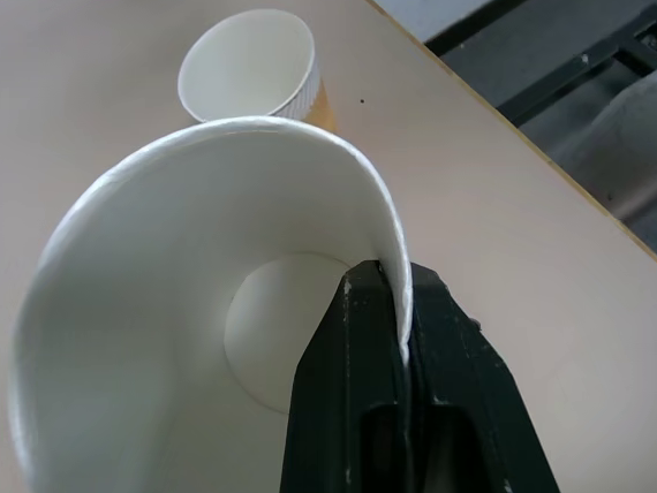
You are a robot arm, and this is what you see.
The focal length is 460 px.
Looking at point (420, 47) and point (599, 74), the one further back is point (599, 74).
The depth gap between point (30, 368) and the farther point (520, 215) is 176mm.
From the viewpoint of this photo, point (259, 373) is 131mm away.
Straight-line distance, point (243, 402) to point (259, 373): 9mm.
